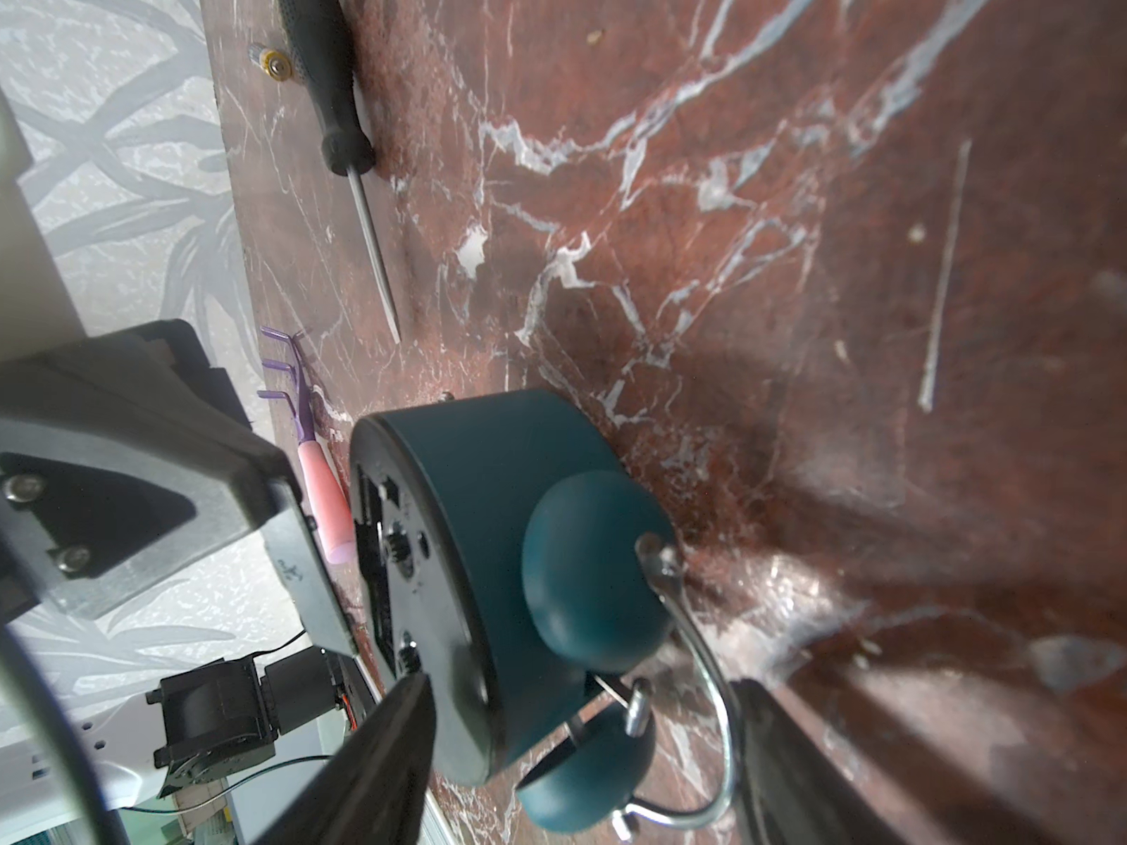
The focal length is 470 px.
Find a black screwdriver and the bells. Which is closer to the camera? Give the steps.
Black screwdriver: at (341, 132), depth ≈ 20.3 cm
Bells: at (594, 570), depth ≈ 8.3 cm
Depths: 8.3 < 20.3
Answer: bells
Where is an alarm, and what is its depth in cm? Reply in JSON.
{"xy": [499, 468], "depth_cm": 10.5}
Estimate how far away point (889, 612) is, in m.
0.082
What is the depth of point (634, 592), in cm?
8.4
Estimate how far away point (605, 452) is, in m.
0.122
